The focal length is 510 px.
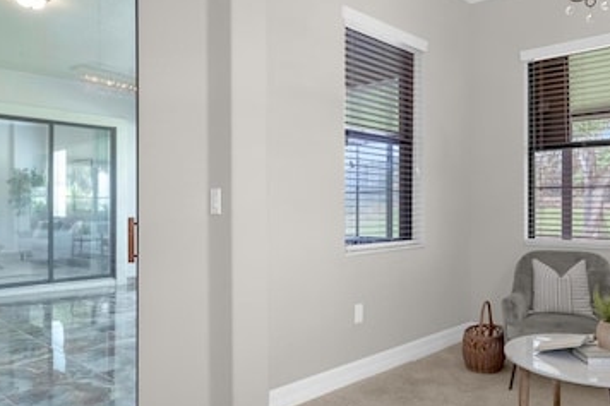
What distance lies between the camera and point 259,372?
2.65 metres

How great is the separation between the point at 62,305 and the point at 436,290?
2.71 m

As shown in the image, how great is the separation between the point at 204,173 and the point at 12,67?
124 cm

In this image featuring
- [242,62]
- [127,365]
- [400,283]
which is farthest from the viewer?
[400,283]

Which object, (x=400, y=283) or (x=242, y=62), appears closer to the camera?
(x=242, y=62)

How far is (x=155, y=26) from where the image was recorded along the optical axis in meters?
2.71

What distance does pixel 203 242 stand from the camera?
2.70 metres

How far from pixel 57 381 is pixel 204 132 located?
5.70 ft

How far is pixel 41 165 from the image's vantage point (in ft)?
9.70

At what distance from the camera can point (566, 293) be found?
353cm

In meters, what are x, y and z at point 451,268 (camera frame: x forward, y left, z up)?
(4.31, -1.27, -0.56)

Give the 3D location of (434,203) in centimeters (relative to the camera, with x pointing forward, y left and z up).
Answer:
(413, -107, 0)

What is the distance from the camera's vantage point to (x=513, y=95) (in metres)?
4.24

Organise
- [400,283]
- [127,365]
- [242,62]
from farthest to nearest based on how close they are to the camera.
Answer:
[400,283] > [127,365] > [242,62]

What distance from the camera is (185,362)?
2.70 m

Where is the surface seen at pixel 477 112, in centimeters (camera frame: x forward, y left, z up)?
(447, -154, 80)

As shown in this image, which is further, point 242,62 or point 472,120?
point 472,120

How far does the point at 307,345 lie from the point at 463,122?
245 cm

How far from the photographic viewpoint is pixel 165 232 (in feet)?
8.87

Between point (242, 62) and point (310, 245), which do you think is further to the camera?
point (310, 245)

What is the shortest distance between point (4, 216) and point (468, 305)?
355 cm

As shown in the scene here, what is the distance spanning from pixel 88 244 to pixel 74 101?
31.5 inches

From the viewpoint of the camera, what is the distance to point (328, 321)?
10.9 feet
